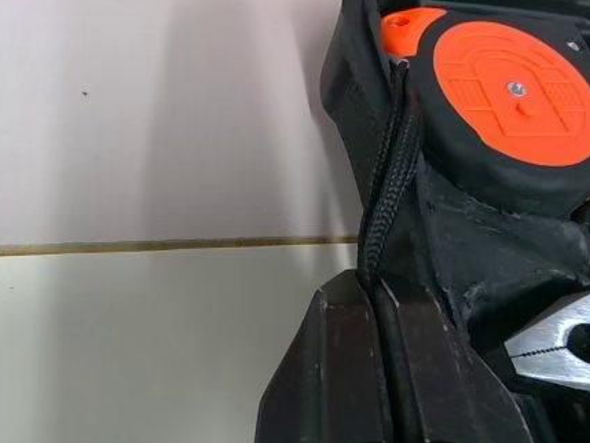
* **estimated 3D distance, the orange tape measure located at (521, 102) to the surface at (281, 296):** 67 mm
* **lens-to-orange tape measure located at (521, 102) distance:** 119 mm
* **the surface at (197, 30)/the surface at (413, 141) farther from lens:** The surface at (197, 30)
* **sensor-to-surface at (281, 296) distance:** 116 mm
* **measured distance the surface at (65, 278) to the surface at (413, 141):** 73 mm
